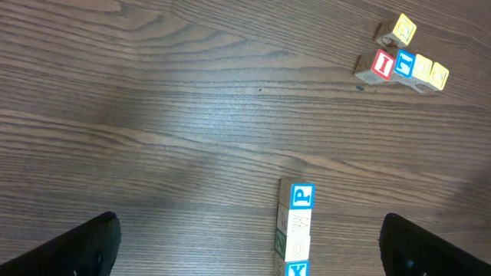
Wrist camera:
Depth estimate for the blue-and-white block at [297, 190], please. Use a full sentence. The blue-and-white block at [297, 190] sits 279 mm from the camera.
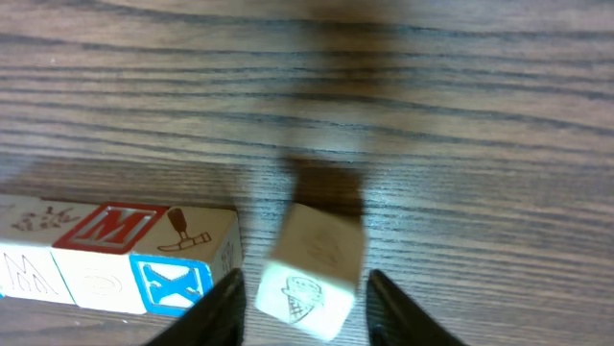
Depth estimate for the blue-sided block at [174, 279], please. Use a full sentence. The blue-sided block at [174, 279] sits 108 mm from the camera.
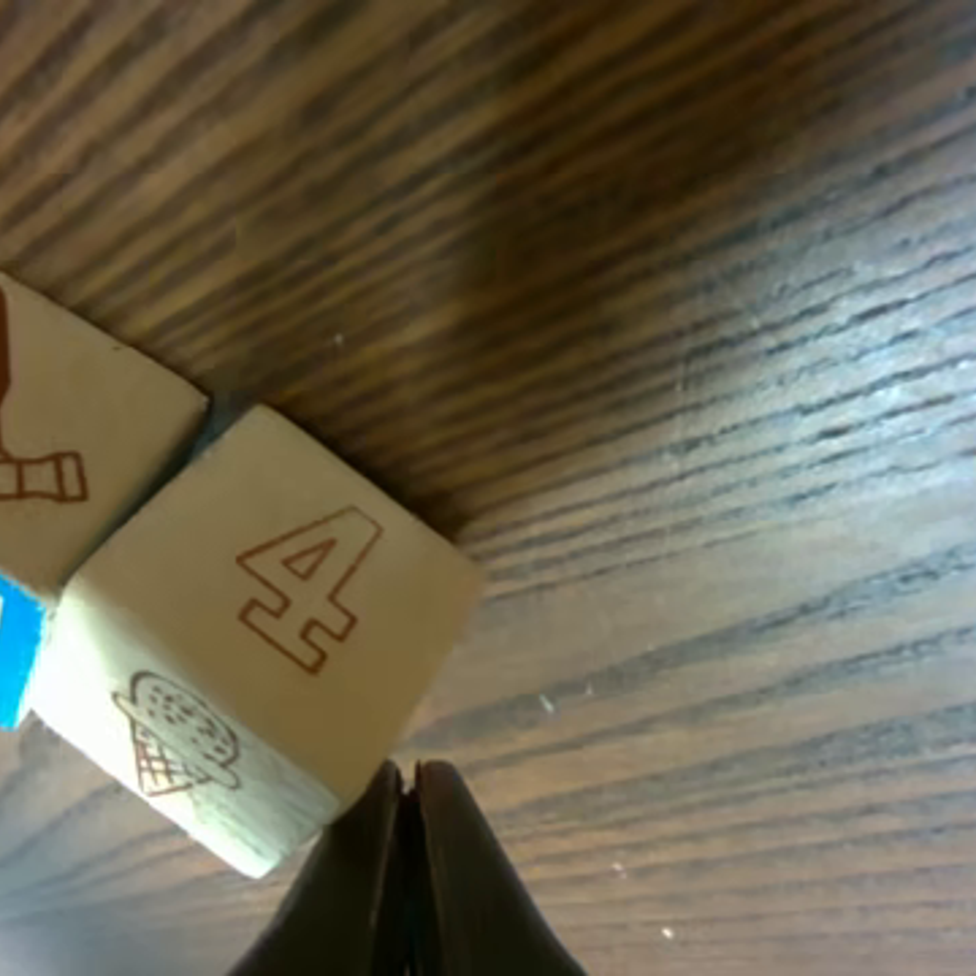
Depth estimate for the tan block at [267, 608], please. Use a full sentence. The tan block at [267, 608] sits 84 mm from the camera.
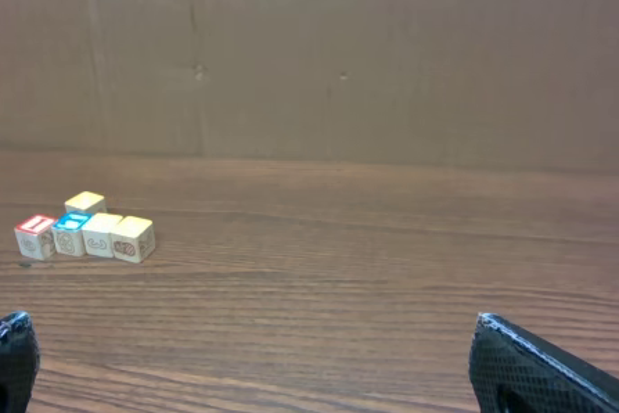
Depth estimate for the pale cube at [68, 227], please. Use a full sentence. The pale cube at [68, 227] sits 428 mm from the camera.
